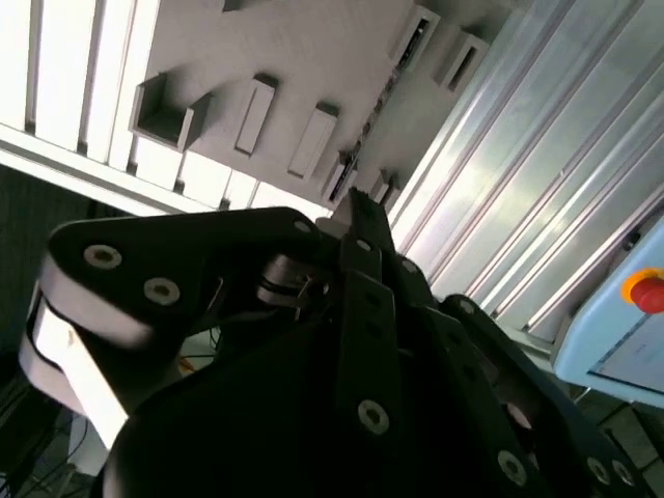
<question>Which one is more distant from the lens: pixel (x=613, y=344) or pixel (x=214, y=133)? Answer in JSON.</question>
<answer>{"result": "pixel (x=613, y=344)"}</answer>
<question>How far are pixel (x=315, y=303) and pixel (x=75, y=91) from each other in centimetres? Answer in JSON.</question>
<answer>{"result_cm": 29.4}</answer>
<question>How far is pixel (x=72, y=170) from where the picture was taken in centimetres? Answer in JSON.</question>
<answer>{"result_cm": 33.7}</answer>
<question>Tell me the distance from the viewpoint to pixel (x=329, y=157). Report lengths in centimetres. Answer in JSON.</question>
<answer>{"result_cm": 31.5}</answer>
